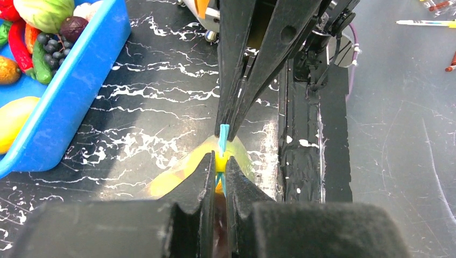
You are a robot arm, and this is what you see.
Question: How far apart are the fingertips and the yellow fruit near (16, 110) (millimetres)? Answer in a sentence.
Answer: That's about 411 millimetres.

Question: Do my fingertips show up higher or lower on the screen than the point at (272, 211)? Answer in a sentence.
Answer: The fingertips are higher in the camera image.

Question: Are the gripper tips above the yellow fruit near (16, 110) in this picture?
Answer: No.

